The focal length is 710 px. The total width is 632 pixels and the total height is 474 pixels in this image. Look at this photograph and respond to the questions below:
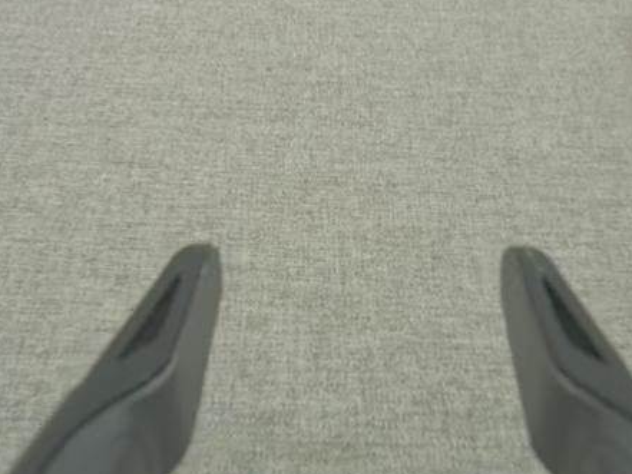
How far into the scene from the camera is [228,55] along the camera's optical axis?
23.3cm

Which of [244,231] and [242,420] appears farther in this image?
[244,231]

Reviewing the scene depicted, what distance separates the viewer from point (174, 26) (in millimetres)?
243

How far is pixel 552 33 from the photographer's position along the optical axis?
0.25m

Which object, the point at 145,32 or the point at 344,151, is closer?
the point at 344,151

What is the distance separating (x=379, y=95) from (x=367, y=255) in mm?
66

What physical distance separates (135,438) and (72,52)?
0.18 meters

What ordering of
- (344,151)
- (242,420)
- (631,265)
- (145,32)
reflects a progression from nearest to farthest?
(242,420)
(631,265)
(344,151)
(145,32)

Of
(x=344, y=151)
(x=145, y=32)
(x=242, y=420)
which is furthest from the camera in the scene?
(x=145, y=32)

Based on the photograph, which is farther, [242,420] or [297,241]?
[297,241]

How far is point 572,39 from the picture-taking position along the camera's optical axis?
0.25 meters

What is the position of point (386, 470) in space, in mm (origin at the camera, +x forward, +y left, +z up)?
(144, -15, -48)

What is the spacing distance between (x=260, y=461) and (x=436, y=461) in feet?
0.12

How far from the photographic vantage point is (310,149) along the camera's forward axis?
203mm

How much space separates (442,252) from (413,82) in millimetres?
72

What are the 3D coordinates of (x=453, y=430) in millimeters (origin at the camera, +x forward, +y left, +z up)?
(149, -31, -41)

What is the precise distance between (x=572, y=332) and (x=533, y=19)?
0.20 metres

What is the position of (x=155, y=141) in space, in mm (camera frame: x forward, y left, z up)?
(203, 45, 28)

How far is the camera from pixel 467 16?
256 millimetres

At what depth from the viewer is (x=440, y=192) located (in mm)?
193

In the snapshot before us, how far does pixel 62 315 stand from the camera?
164mm

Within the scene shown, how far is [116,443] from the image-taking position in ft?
0.24

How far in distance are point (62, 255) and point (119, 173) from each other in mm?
30
